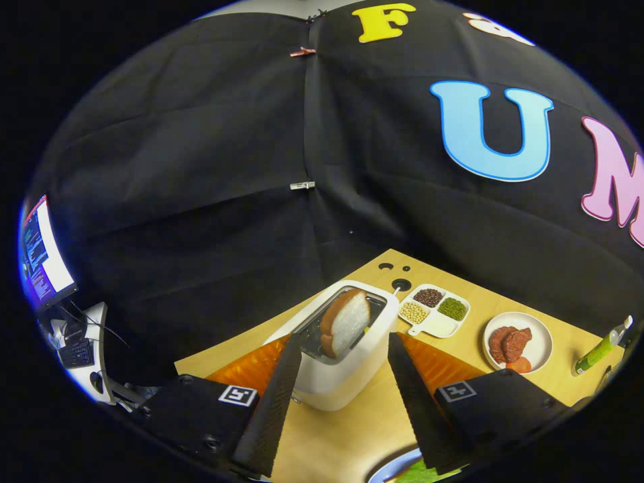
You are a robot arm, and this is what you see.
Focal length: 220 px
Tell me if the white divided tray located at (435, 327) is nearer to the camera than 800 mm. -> yes
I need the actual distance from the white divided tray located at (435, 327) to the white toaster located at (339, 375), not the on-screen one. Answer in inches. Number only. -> 11.9
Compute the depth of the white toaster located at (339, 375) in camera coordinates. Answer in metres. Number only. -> 0.194
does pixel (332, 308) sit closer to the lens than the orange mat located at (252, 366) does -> no
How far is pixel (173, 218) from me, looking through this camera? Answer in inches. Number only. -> 23.0
